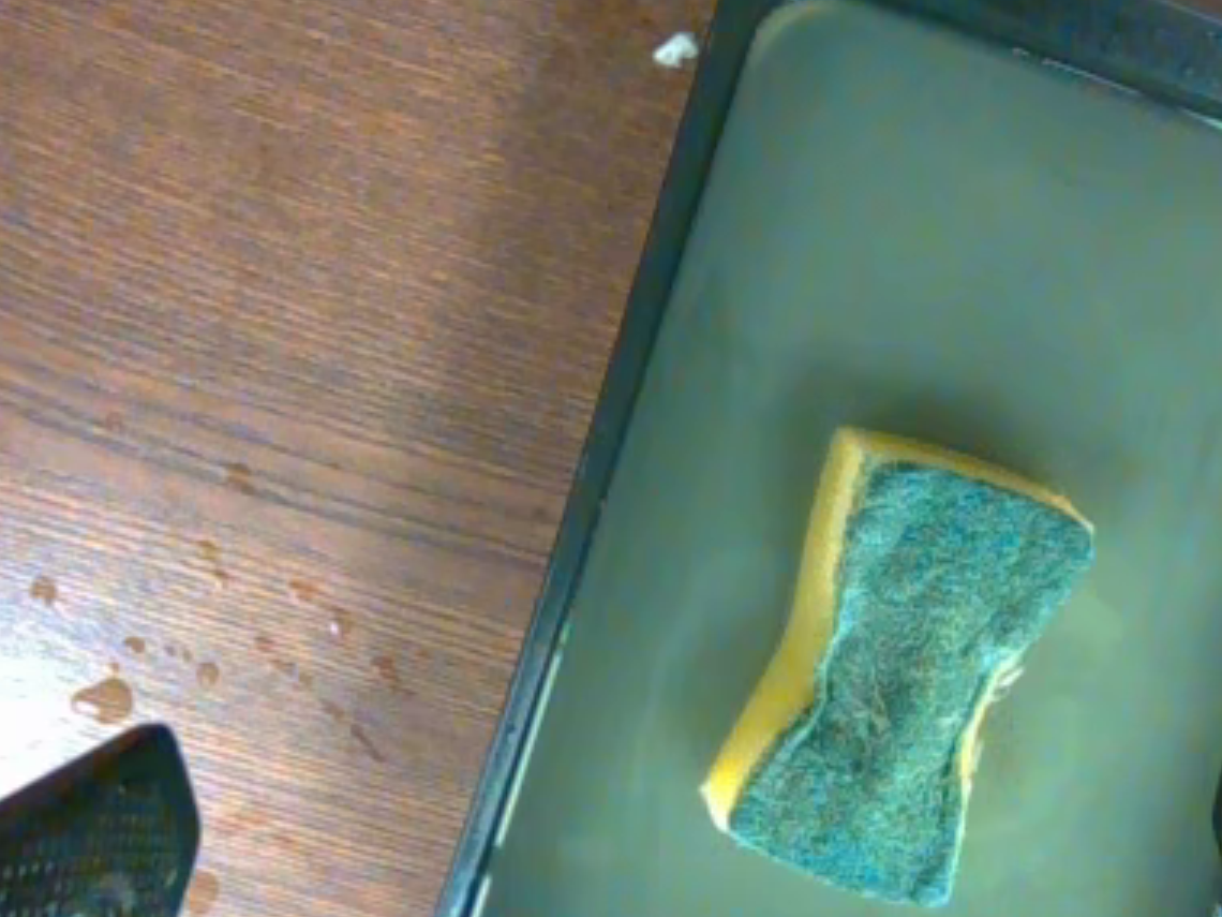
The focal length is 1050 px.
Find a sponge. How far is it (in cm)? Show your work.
Position in the image: (950, 548)
Edges: (821, 875), (975, 463)
Span in pixels = √((975 - 821)² + (875 - 463)²) = 440 px
Physical span ≈ 9.4 cm
Distance from the camera = focal length · physical span / span in pixels = 1050 · 9.4 / 440 = 22.4 cm
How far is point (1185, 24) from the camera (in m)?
0.201
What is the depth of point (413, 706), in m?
0.245
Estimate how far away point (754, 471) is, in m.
0.239
